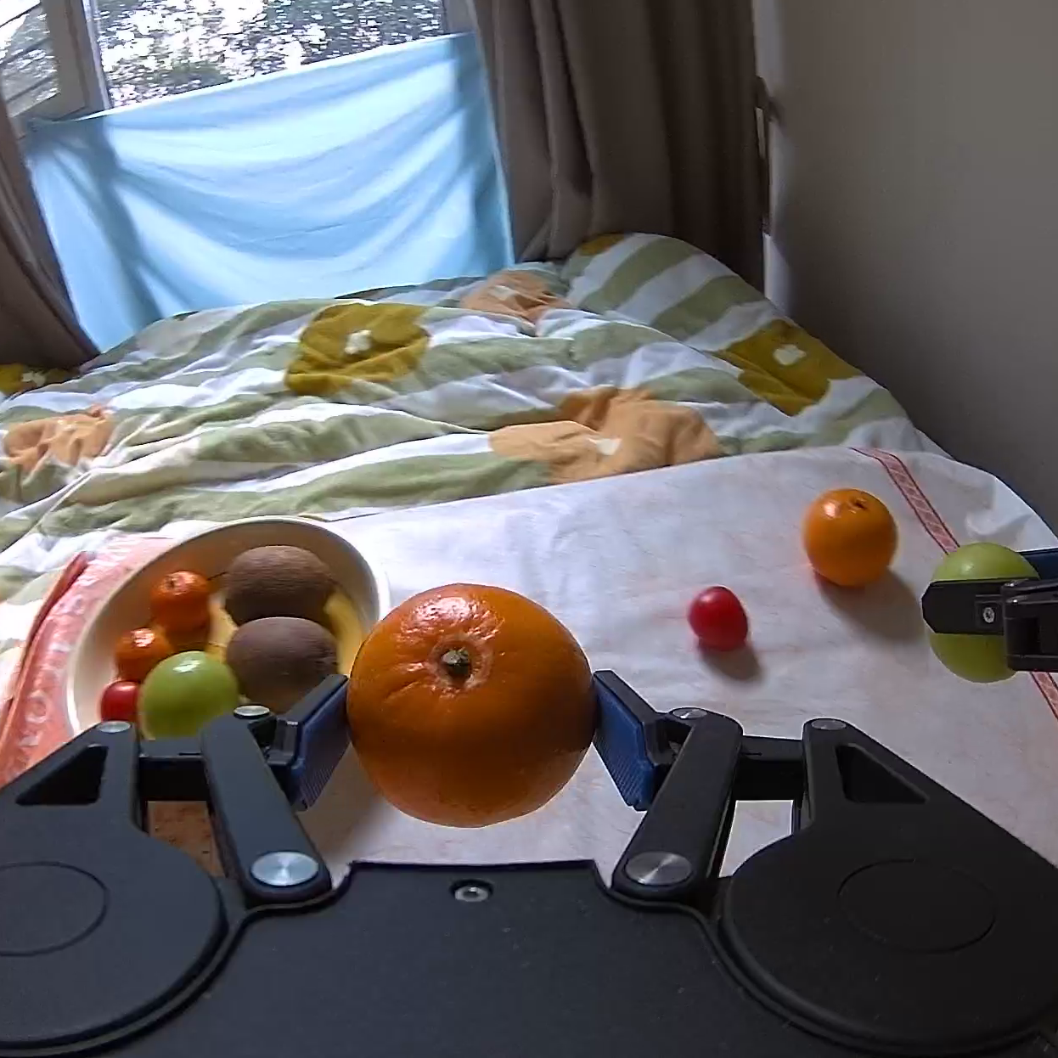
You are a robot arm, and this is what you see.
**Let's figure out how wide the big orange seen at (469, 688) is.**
0.051 metres

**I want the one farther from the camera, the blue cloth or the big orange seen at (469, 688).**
the blue cloth

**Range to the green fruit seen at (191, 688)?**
0.274 metres

